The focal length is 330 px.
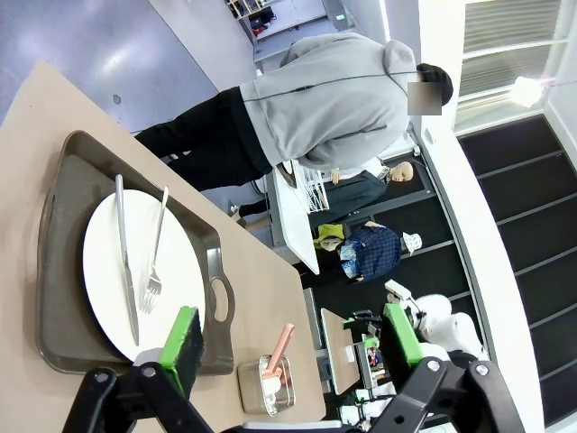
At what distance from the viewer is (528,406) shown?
2.543 m

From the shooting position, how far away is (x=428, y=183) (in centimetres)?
412.7

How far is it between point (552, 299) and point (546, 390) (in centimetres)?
105.7

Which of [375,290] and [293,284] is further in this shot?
[375,290]

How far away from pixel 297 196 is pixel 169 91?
1446mm

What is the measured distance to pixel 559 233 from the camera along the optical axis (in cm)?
294.5

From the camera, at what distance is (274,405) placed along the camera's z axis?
2.183 ft

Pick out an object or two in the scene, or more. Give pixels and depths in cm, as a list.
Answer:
- tray [54,270]: 29.0 cm

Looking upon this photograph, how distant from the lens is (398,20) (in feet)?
8.525

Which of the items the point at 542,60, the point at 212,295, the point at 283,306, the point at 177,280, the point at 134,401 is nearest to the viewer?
the point at 134,401

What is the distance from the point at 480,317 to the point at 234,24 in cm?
479.4

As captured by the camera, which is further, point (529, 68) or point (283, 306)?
point (529, 68)

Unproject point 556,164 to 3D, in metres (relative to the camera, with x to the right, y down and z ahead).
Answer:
(3.456, -0.728, 3.154)

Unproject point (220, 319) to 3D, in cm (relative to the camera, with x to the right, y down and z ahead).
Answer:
(-13.1, 19.2, 61.2)

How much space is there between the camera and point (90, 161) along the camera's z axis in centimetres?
37.7

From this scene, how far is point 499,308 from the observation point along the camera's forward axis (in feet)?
10.175

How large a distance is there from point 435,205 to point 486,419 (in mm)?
4401

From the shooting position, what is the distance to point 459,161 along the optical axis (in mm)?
3815
